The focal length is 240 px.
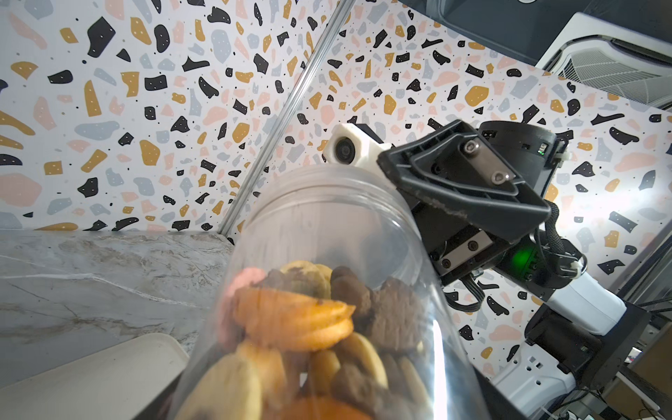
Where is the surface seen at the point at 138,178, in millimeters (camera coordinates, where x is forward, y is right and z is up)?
(539, -444, 87)

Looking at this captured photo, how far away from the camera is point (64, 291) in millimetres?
361

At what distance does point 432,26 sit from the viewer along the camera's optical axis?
0.718 metres

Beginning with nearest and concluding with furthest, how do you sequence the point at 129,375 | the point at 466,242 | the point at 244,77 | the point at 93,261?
the point at 466,242 → the point at 129,375 → the point at 93,261 → the point at 244,77

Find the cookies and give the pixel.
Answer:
(294, 316)

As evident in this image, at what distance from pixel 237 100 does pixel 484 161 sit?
684 mm

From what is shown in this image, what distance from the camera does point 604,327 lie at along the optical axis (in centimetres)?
31.2

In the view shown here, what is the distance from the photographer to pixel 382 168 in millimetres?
94

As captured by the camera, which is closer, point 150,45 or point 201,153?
point 150,45

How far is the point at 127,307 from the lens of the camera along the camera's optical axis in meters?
0.399

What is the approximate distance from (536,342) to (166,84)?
816 millimetres

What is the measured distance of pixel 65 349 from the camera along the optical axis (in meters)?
0.303

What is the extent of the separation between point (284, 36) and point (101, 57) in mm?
432

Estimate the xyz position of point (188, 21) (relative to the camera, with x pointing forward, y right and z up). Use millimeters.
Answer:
(469, -285, 369)

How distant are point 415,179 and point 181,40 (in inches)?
23.80

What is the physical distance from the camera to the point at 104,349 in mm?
329

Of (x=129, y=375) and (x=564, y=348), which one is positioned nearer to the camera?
(x=129, y=375)

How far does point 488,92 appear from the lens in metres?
0.672
